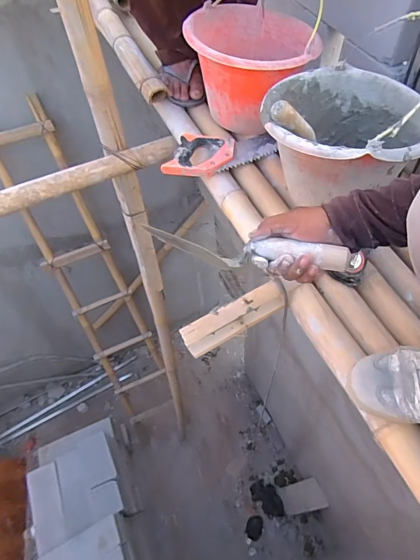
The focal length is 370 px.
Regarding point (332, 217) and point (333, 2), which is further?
point (333, 2)

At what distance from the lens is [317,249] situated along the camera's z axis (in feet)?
1.437

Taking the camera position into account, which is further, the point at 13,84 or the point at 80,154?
the point at 80,154

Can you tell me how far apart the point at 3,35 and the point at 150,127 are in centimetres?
73.8

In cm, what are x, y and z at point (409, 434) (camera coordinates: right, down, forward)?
(28.1, 21.4, 48.4)

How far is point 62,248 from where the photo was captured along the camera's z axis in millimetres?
2766

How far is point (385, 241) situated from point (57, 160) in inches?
81.63

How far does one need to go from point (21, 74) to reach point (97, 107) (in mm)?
1433

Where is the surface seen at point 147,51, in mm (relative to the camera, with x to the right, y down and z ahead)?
(-172, -673, 1073)

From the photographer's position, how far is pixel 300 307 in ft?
2.031

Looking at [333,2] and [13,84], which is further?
[13,84]

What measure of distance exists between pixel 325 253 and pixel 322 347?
0.670ft

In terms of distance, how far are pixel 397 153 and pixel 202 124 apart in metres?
0.518

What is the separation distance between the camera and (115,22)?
105.7cm

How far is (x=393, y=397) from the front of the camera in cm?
46.9

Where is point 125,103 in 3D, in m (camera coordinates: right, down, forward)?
(-0.424, -0.947, 1.988)

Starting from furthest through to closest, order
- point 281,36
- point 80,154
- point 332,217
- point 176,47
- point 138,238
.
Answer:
point 80,154, point 138,238, point 176,47, point 281,36, point 332,217

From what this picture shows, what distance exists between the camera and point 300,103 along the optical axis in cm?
66.2

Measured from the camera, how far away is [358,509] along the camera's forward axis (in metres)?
1.986

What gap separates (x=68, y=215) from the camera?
2.644 metres

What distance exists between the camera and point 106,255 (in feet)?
8.296

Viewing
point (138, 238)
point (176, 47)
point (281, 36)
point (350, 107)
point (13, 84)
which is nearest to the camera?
point (350, 107)

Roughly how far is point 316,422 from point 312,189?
2075mm
